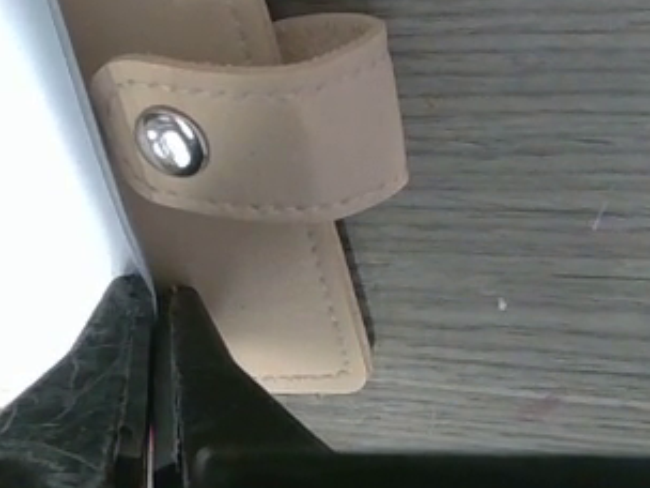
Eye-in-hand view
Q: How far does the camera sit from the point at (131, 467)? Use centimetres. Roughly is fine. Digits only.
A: 8
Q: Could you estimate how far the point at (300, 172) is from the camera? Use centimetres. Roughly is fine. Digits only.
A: 12
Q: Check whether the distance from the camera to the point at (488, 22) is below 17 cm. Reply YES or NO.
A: YES
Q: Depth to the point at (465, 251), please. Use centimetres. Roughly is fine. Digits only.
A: 14
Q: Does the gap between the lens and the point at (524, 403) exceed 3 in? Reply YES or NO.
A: YES
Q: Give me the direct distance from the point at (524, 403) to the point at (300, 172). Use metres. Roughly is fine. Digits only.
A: 0.06
